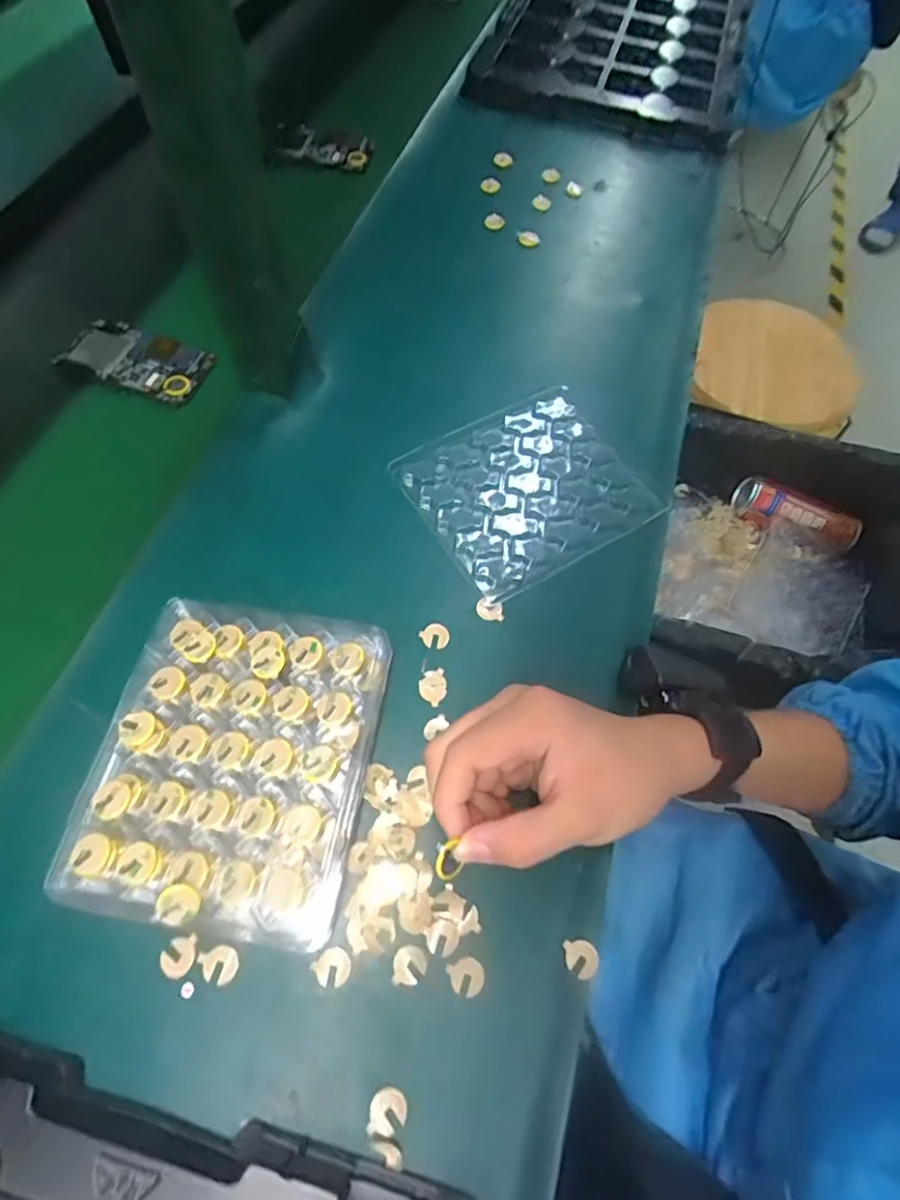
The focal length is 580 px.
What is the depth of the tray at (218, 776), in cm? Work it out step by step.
Endpoints: (252, 609), (181, 928)
True size ~ 19.1 cm
Size in pixels = sqrt((252 - 181)**2 + (928 - 609)**2) = 327 px
Depth = focal length * true size / size in pixels = 580 * 19.1 / 327 = 33.9 cm
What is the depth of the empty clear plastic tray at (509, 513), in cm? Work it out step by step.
Endpoints: (439, 544), (613, 447)
True size ~ 15.4 cm
Size in pixels = sqrt((613 - 439)**2 + (544 - 447)**2) = 199 px
Depth = focal length * true size / size in pixels = 580 * 15.4 / 199 = 44.9 cm
